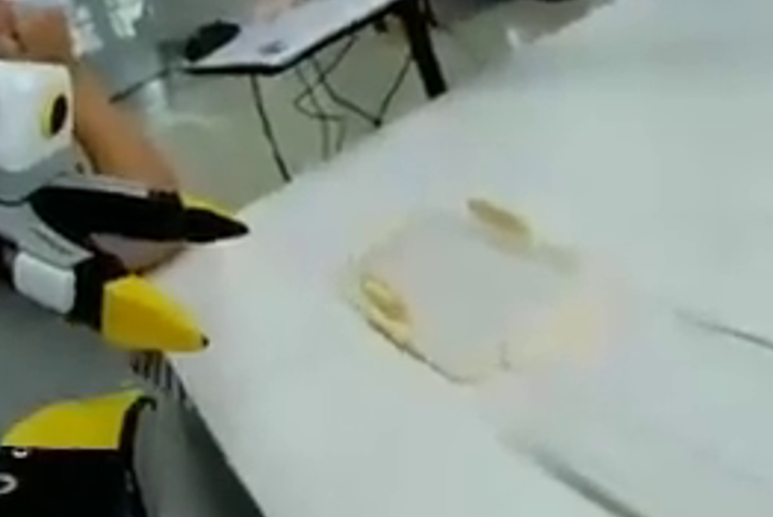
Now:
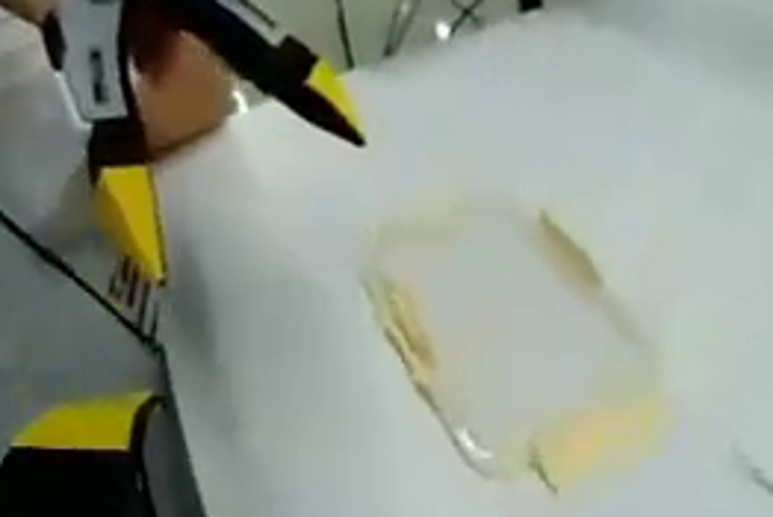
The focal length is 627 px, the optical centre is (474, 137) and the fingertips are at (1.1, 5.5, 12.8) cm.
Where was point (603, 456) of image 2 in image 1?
[561, 345]
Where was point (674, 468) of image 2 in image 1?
[619, 334]
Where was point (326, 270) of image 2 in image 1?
[304, 296]
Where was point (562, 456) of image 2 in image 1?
[526, 354]
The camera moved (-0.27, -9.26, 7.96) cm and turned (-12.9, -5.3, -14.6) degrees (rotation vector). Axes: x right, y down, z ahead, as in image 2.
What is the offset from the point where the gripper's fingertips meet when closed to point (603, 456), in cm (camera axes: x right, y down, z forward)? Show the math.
Same point in image 1: (561, 345)
Lens distortion: too large to triangulate
Depth by eye ~ 24.4 cm
Right of the camera ~ 5.6 cm
Down from the camera ~ 13.9 cm
From the fingertips = (right, down, depth) - fingertips = (5.6, 13.9, 24.4) - (1.1, 5.5, 12.8) = (4.5, 8.4, 11.6) cm
Between the fingers? no
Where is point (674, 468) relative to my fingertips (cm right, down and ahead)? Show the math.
Same point in image 1: (619, 334)
Lens distortion: too large to triangulate
Depth by eye ~ 23.2 cm
Right of the camera ~ 8.5 cm
Down from the camera ~ 14.2 cm
From the fingertips = (right, down, depth) - fingertips = (8.5, 14.2, 23.2) - (1.1, 5.5, 12.8) = (7.4, 8.7, 10.4) cm
Between the fingers? no
